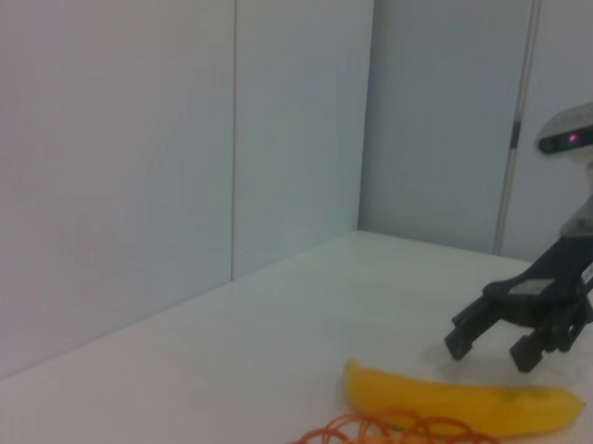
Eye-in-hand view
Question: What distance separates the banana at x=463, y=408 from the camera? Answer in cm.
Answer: Maybe 43.6 cm.

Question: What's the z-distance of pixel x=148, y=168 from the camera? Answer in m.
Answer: 0.625 m, roughly.

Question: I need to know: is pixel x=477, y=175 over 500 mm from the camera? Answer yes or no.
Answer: Yes.

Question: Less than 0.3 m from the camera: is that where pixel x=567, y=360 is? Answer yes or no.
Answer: No.

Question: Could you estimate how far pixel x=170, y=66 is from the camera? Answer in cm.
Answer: 62.4 cm.

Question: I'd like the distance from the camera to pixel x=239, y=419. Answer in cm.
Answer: It's 47.2 cm away.

